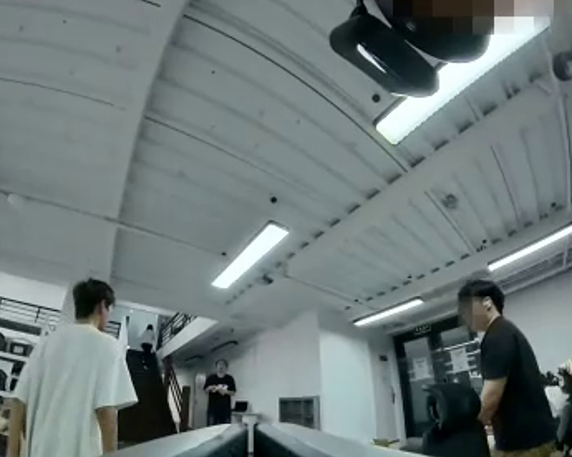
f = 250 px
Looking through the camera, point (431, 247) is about 10 ft away.
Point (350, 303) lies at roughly 14 ft from the camera.
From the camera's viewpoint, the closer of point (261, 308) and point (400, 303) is point (400, 303).
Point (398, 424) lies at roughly 13 ft from the camera.
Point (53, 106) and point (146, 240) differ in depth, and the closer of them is point (53, 106).
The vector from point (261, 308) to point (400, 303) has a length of 7 ft.
